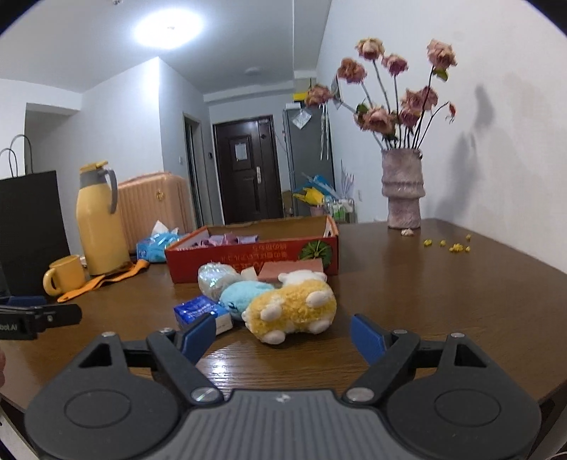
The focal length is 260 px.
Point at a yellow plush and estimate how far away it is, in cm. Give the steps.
Pixel: (304, 305)
Edge pixels: (243, 318), (333, 294)
Size in pixels = √((333 − 243)² + (318 − 294)²) = 93 px
Actual size ≈ 10.3 cm
Distance = focal length × actual size ÷ size in pixels = 260 × 10.3 ÷ 93 = 28.8 cm
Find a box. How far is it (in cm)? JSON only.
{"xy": [187, 312], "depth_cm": 32.0}
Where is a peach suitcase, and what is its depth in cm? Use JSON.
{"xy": [148, 198], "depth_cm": 71.1}
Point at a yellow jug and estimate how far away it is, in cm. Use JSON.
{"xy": [101, 232], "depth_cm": 58.3}
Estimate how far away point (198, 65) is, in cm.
284.1
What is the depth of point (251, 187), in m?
4.843
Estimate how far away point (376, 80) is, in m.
1.163
